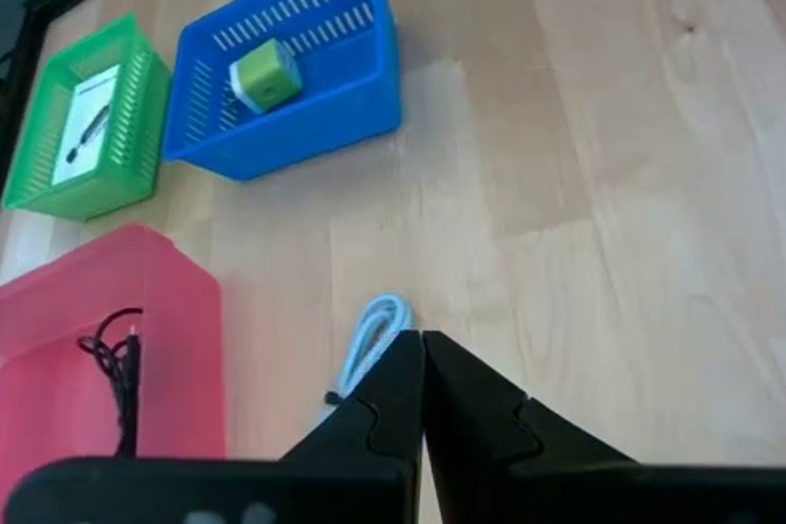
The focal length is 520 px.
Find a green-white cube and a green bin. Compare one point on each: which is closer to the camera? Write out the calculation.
Green-white cube: at (264, 72), depth ≈ 34.3 cm
Green bin: at (79, 98), depth ≈ 45.0 cm
Compare the depths: 34.3 < 45.0
Answer: green-white cube
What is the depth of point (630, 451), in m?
0.202
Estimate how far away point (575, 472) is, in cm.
4.3
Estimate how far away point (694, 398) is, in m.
0.198
